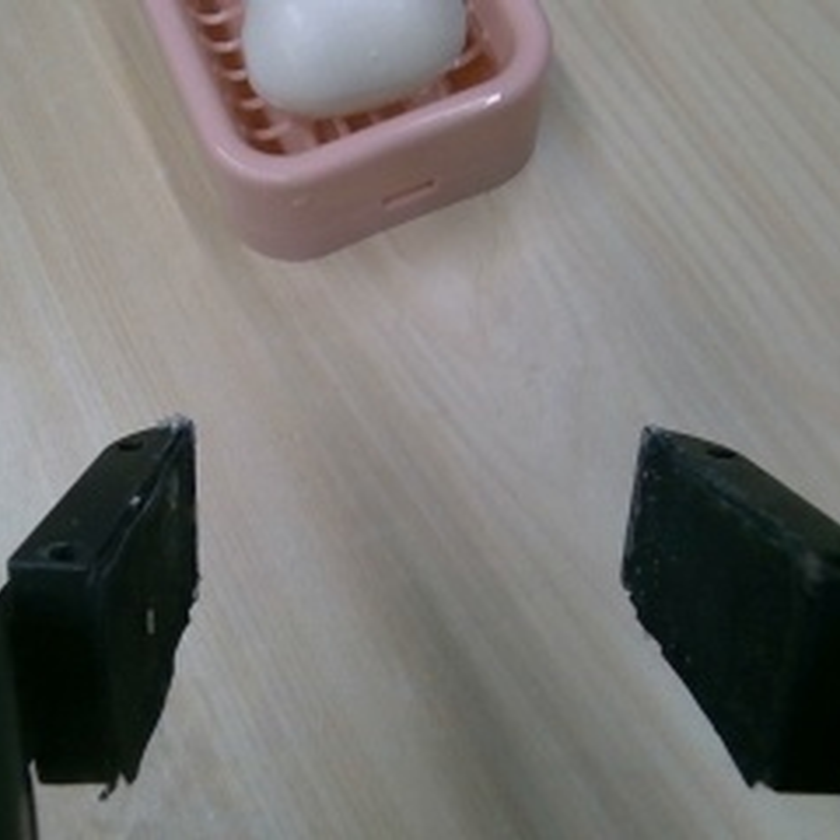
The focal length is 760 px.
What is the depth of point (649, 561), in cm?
9.7
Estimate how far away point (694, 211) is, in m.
0.191
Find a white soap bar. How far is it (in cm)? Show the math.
Location: (341, 54)
Opposite edges: (246, 57), (456, 57)
Size in pixels = 456 - 246 = 210 px
Actual size: about 4.7 cm
Depth = focal length * actual size / size in pixels = 760 * 4.7 / 210 = 17.0 cm
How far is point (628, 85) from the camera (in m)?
0.201
